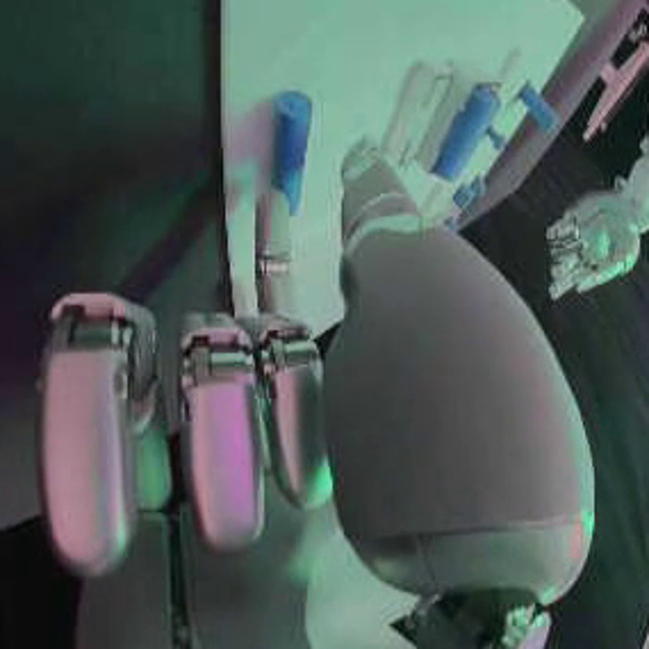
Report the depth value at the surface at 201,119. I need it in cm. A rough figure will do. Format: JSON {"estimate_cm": 10}
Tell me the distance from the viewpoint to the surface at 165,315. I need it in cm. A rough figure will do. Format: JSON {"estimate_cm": 17}
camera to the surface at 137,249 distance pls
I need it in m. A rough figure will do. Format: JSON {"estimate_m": 0.13}
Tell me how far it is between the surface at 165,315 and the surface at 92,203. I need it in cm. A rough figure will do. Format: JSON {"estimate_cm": 9}
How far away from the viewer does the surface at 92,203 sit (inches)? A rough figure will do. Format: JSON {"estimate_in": 4}
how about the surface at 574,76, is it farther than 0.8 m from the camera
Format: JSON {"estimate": false}
